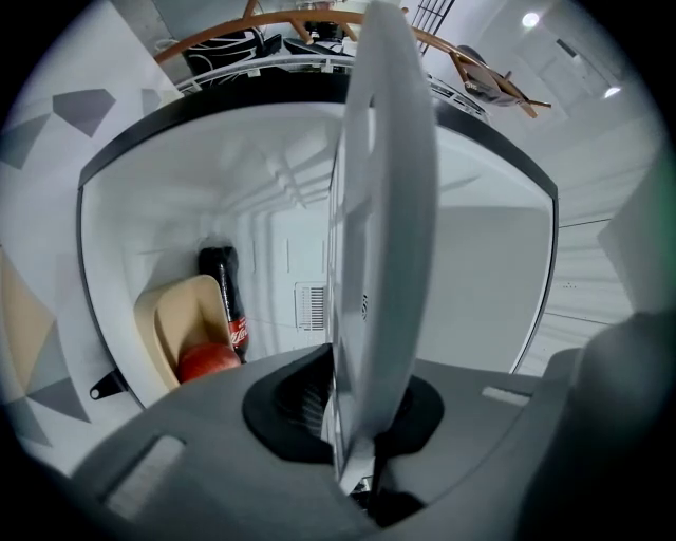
<question>The surface at (453, 266) and the red apple at pixel (205, 362): which is further from the camera?</question>
<answer>the surface at (453, 266)</answer>
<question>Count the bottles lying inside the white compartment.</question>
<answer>One bottle</answer>
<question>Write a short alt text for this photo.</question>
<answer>Wide-angle gripper view of a white compartment with a few items on its left side.</answer>
<question>what is the distance from camera to the surface at (233, 243) minus the distance to the surface at (196, 216)
(in inches) A rough figure will do.</question>
<answer>I'd say 2 in.</answer>
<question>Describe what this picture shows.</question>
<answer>A fisheye view from a gripper looks into a white, two-part compartment holding a dark bottle with a red label and a beige container with a round red item in it.</answer>
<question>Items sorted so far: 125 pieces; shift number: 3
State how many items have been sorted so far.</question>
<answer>So far, 125 pieces have been sorted.</answer>
<question>Need depth of the cola bottle at pixel (226, 301) from the camera. (in inches) A rough figure will do.</question>
<answer>The depth is 8 in.</answer>
<question>Report the depth value at the surface at (439, 265). (in inches) A rough figure will do.</question>
<answer>That's 9 in.</answer>
